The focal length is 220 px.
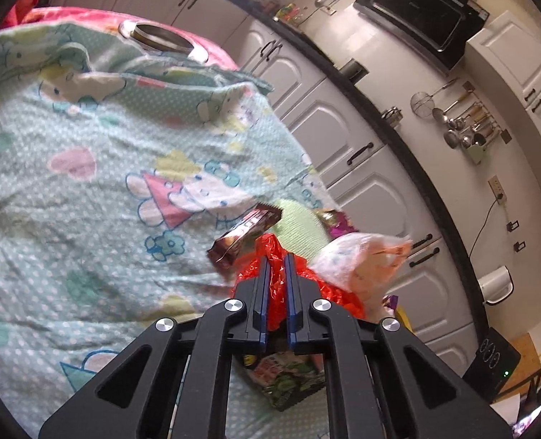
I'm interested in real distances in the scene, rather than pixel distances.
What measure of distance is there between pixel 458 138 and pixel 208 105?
1.35 metres

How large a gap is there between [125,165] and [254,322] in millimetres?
144

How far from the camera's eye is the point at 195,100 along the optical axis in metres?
0.22

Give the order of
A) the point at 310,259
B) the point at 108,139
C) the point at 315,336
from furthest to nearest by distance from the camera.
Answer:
1. the point at 310,259
2. the point at 108,139
3. the point at 315,336

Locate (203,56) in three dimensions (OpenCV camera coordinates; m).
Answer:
(-0.130, -0.311, 0.326)

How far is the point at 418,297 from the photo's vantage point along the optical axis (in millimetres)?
668

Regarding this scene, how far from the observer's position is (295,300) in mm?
86

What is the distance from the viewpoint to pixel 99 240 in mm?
102

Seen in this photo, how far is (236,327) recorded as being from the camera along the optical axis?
0.07m

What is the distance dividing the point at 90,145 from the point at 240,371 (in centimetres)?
19.6

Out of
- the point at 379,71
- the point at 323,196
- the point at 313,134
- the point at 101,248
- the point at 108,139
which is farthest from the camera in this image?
the point at 379,71

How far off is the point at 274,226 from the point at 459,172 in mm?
1309

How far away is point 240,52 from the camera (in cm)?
106.6

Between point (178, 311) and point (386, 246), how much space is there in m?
0.15

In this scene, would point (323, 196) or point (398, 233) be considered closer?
point (323, 196)

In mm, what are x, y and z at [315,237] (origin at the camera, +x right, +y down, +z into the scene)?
(45, 18, 214)

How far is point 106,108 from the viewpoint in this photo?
14.1 centimetres

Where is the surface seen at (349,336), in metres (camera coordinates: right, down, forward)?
(0.026, 0.039, 0.063)

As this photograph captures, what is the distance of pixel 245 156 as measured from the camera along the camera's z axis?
26.2 cm

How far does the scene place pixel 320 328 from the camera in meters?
0.07

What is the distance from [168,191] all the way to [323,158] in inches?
31.32

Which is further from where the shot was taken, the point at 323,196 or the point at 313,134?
the point at 313,134

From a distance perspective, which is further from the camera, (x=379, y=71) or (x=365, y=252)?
(x=379, y=71)
